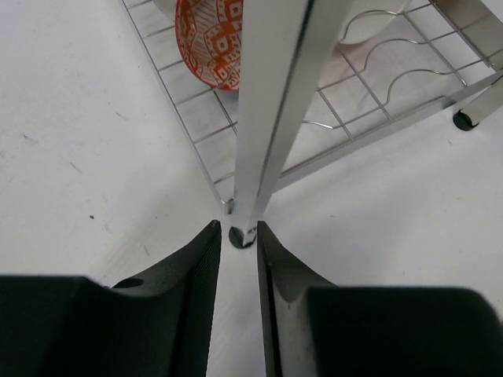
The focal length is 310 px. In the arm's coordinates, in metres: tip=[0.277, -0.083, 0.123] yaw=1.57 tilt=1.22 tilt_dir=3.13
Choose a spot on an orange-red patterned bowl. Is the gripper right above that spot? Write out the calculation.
Orange-red patterned bowl: pixel (208, 25)
Going straight down, the gripper lands at: (239, 257)
Offset right in the picture ≈ -0.031 m
Offset up in the picture ≈ 0.184 m
Picture right, in the arm's axes = (cos(yaw), sin(yaw)) = (cos(1.57), sin(1.57)) = (0.001, 1.000)
Picture up, in the arm's axes = (-sin(yaw), cos(yaw)) = (-1.000, 0.001)
Move = offset right × picture right + offset up × picture up = -0.031 × (0.001, 1.000) + 0.184 × (-1.000, 0.001) = (-0.184, -0.031) m
New position = tip + move = (0.277, -0.083) + (-0.184, -0.031) = (0.093, -0.114) m
Distance to move = √((-0.184)² + (-0.031)²) = 0.187 m
Lined up (within 0.02 m)? 0.187 ≥ 0.02, so no
